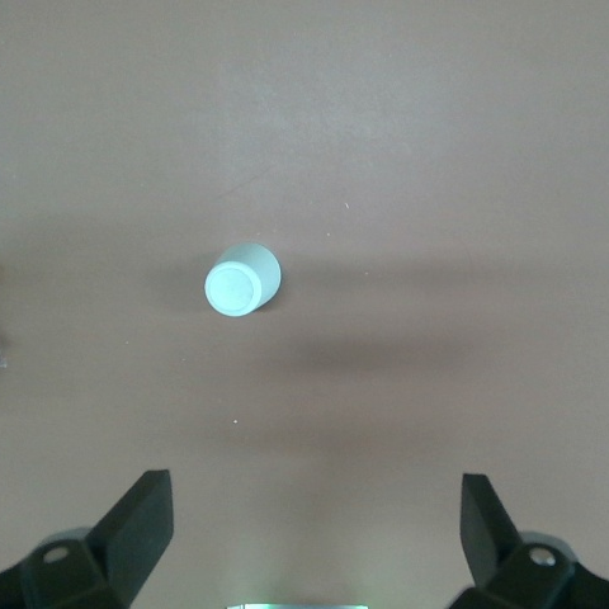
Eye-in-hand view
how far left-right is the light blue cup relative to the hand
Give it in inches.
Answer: Left 3.8 inches.
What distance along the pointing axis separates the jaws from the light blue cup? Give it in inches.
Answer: Approximately 12.8 inches.
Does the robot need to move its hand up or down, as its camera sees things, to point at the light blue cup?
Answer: Up.
